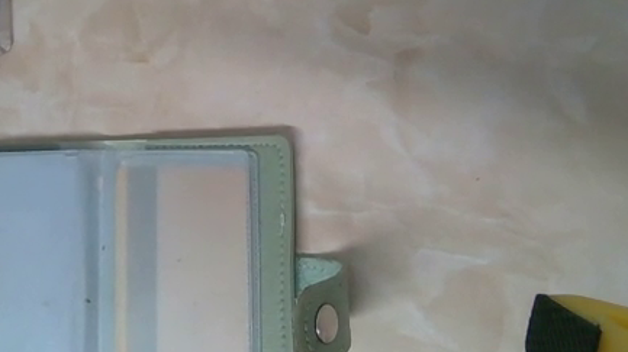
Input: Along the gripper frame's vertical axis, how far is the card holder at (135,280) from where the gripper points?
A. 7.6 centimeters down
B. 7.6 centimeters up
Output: A. 7.6 centimeters down
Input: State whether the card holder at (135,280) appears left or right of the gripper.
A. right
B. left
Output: B. left
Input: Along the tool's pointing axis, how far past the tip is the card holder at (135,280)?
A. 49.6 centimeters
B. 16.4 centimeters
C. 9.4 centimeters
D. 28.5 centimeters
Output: C. 9.4 centimeters
